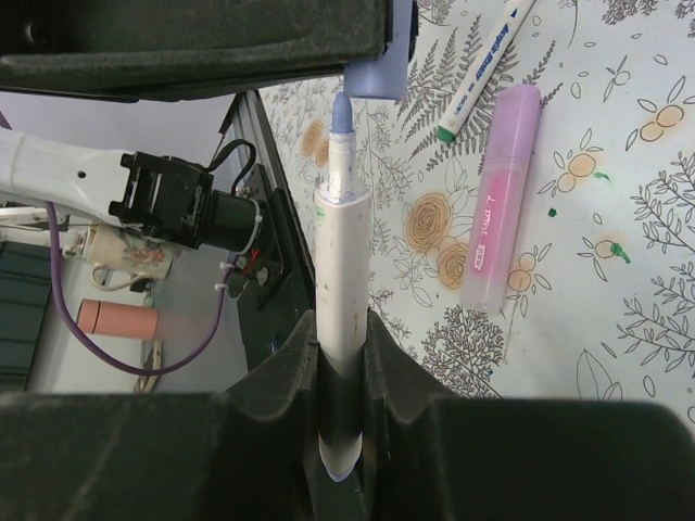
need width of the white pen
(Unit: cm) 1.2
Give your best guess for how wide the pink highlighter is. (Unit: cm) 2.1
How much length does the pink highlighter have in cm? 11.6
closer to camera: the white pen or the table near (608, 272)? white pen
